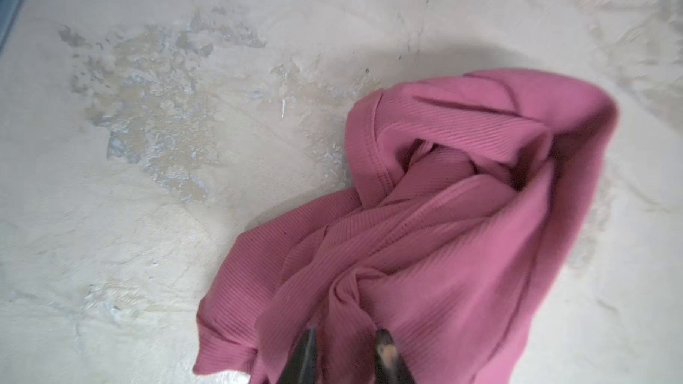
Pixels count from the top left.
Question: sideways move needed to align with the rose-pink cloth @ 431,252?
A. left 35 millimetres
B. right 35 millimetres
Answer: B.

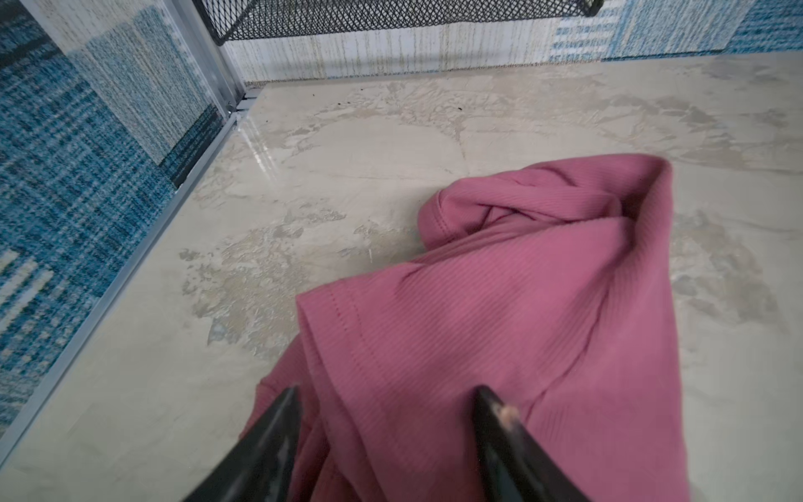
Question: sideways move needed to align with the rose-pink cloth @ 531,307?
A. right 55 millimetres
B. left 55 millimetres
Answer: A.

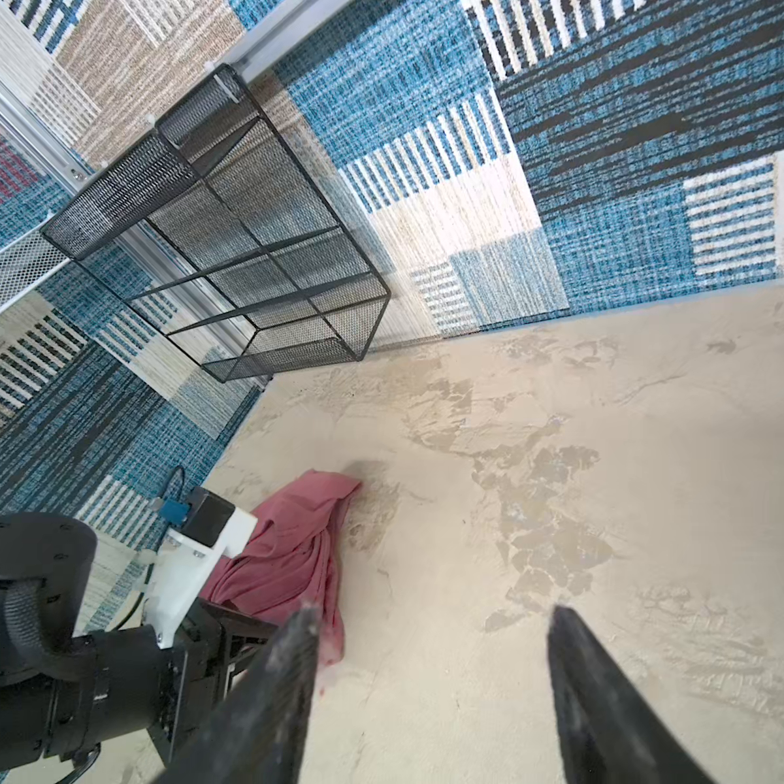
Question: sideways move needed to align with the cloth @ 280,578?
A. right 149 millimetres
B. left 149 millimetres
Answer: B.

